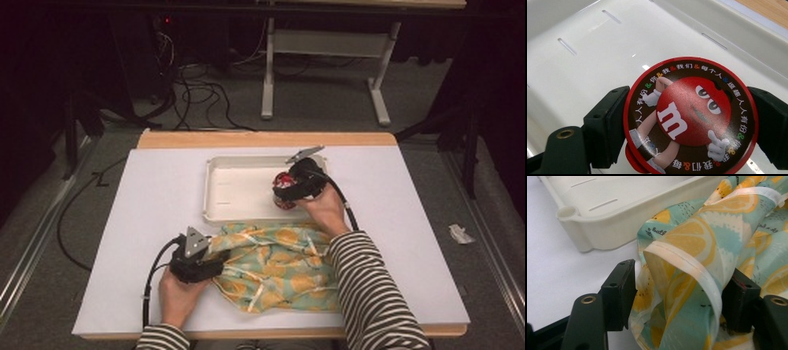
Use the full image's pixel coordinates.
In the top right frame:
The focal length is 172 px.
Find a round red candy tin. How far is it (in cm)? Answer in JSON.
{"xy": [690, 119], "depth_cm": 8.1}
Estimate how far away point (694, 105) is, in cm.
8.3
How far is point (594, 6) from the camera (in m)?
0.22
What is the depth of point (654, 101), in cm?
8.5
